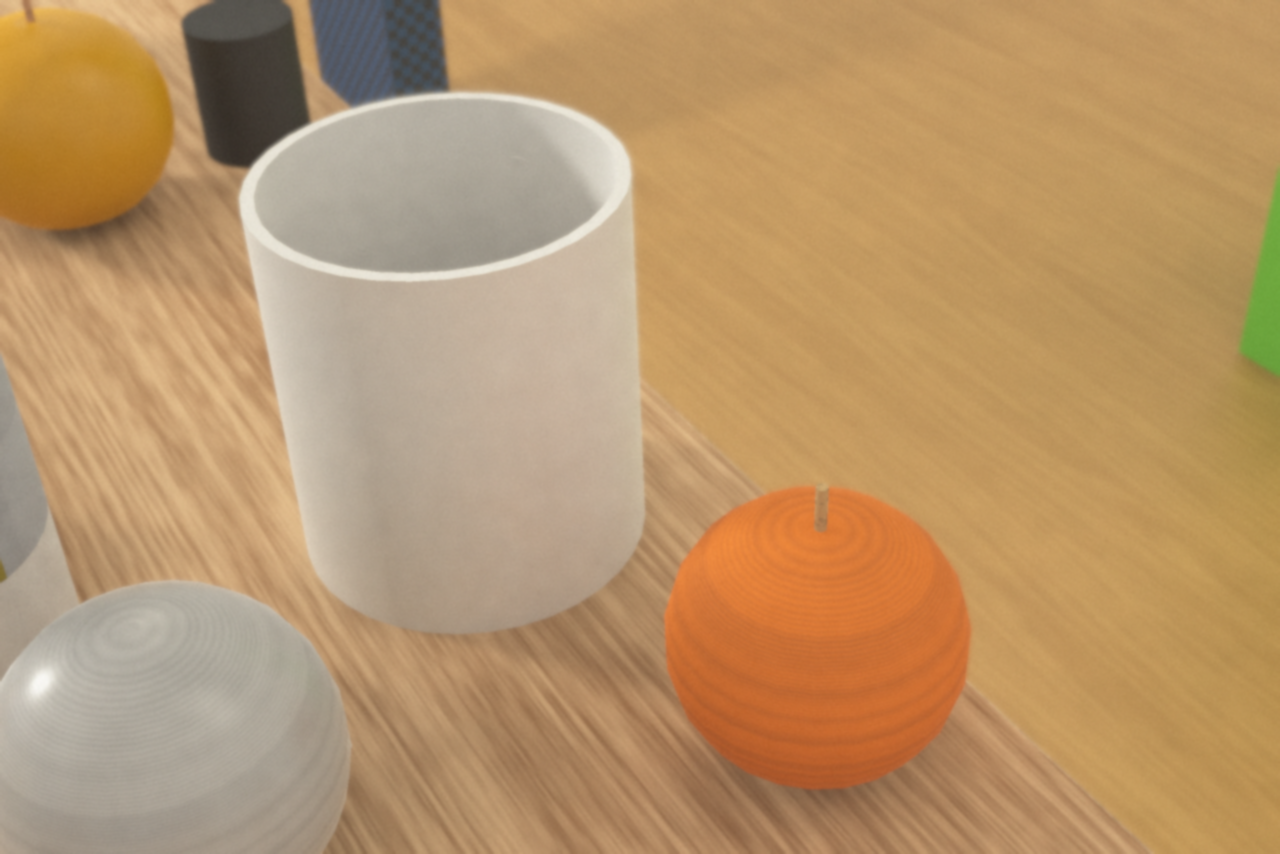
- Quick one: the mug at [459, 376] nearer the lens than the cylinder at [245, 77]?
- yes
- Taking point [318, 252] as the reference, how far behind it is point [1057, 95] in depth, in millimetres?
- 1685 millimetres
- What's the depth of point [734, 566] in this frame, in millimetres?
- 322 millimetres
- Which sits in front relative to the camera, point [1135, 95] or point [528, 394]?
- point [528, 394]
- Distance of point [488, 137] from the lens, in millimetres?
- 398 millimetres
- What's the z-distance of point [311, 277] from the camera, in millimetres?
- 335 millimetres
